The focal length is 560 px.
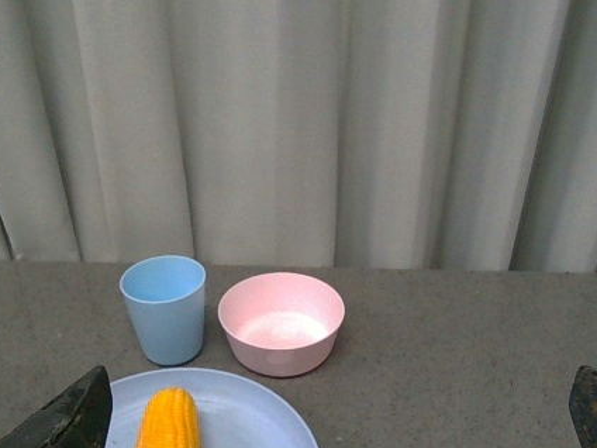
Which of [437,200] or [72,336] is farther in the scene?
[437,200]

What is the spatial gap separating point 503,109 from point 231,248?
13.39 inches

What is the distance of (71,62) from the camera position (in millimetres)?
577

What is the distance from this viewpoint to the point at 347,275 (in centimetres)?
66.0

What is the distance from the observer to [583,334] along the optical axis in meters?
0.56

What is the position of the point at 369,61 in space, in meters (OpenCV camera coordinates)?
(0.072, -0.165, 0.584)

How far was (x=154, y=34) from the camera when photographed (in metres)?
0.55

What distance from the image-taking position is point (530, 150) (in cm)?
60.8

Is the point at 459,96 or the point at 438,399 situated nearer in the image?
the point at 438,399

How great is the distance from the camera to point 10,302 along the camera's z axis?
60.5cm

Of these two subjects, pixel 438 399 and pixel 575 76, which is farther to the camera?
pixel 575 76

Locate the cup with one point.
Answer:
(164,309)

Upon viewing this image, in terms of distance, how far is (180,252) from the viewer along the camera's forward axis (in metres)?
0.67

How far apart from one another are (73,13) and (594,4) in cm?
50.9

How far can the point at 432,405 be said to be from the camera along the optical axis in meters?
0.47

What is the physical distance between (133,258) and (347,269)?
0.26 metres

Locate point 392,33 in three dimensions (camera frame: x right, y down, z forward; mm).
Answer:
(91, -186, 560)

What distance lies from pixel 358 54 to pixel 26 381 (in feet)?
1.49
